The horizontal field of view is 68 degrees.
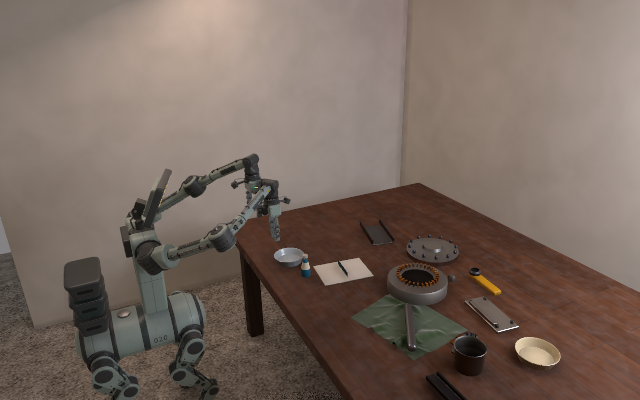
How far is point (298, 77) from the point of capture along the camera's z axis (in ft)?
10.91

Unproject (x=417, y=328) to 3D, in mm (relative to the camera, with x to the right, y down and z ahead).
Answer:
(380, 500, 1855)

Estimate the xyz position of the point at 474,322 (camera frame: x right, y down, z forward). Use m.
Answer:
(0.612, 0.485, 1.887)

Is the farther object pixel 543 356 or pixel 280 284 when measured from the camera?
pixel 280 284

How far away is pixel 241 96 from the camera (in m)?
3.19

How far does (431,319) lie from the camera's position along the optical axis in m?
1.91

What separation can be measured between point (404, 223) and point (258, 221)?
2.785ft

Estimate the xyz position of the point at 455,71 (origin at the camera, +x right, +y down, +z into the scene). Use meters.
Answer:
(0.910, -0.863, 3.198)

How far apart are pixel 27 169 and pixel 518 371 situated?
108.29 inches

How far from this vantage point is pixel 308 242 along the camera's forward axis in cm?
254.3

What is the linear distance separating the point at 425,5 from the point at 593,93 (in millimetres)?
1429

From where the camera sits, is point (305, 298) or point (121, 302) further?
point (121, 302)

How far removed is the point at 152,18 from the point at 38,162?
1.07m

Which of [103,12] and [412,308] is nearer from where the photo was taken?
[412,308]

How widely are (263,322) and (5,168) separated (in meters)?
1.75

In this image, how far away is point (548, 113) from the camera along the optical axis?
2612 millimetres

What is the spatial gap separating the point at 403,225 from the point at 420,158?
3.821ft

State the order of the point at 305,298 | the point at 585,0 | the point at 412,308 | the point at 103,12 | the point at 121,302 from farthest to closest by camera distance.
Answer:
the point at 121,302, the point at 103,12, the point at 585,0, the point at 305,298, the point at 412,308

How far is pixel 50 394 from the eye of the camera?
2.58m

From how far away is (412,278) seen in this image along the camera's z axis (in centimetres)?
208.8

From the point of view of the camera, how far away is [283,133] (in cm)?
341.8

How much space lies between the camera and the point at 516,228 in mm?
2976

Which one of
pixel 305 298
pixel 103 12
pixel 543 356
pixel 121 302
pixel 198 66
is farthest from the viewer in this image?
pixel 121 302
